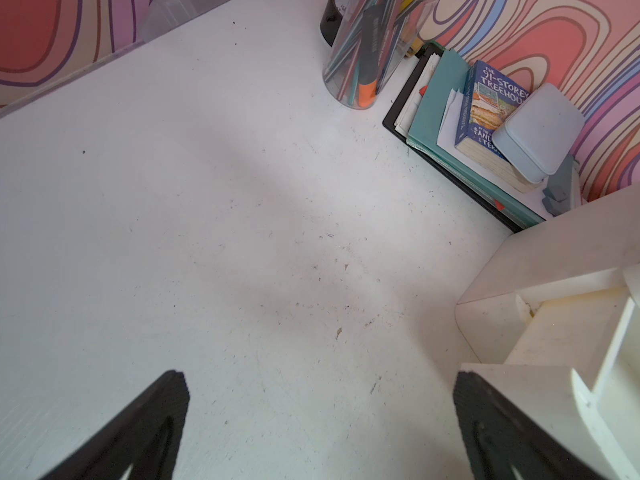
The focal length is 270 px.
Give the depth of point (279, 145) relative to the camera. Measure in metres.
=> Point (279, 145) sits about 0.305m away.
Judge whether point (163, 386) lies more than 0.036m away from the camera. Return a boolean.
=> True
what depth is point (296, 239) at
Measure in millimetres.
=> Close to 273mm.
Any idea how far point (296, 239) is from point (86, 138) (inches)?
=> About 7.9in.
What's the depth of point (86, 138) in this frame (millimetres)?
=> Approximately 239mm.
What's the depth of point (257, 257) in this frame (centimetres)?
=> That's 25.4cm.
